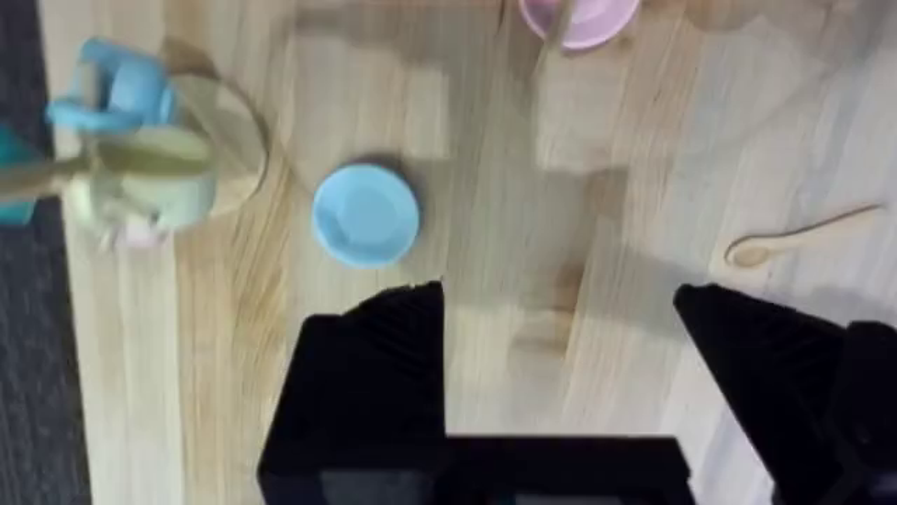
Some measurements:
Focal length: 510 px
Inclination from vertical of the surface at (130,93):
40 degrees
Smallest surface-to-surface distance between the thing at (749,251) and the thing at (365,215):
9.0 inches
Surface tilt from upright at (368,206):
86 degrees
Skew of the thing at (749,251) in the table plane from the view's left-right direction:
16 degrees
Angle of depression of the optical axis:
73 degrees
